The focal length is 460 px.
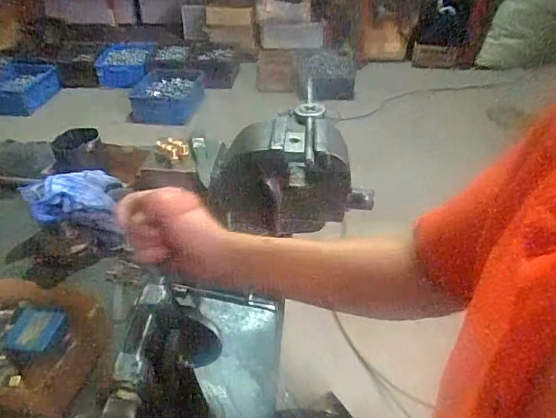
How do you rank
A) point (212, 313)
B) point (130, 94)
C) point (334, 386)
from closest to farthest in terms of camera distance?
point (212, 313) < point (334, 386) < point (130, 94)

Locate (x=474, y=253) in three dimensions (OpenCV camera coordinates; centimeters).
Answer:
(18.2, 4.2, 43.9)

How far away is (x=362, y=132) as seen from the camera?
63.1cm

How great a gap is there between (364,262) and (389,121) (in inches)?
9.84

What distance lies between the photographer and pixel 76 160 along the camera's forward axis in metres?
0.734

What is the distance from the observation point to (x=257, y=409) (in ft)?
1.564

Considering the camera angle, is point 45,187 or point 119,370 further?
point 45,187

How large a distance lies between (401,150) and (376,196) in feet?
0.251

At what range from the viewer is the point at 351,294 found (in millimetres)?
456

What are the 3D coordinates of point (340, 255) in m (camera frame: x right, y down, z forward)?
(0.060, 0.045, 0.451)

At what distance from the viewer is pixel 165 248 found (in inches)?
16.20

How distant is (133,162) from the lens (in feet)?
2.540

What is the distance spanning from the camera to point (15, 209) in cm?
76.0

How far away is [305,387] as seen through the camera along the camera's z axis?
1.244 meters

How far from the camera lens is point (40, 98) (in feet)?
8.413

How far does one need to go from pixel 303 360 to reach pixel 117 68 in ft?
6.208

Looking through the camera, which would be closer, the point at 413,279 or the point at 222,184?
the point at 413,279

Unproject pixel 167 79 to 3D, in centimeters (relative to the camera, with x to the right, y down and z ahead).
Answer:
(-66.7, -77.9, 277.4)

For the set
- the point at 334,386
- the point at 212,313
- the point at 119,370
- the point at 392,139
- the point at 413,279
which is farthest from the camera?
the point at 334,386

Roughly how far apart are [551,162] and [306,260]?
0.227 metres

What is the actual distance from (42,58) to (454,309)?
2.410m

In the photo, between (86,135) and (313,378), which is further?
(313,378)

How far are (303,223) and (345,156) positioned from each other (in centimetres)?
12.0
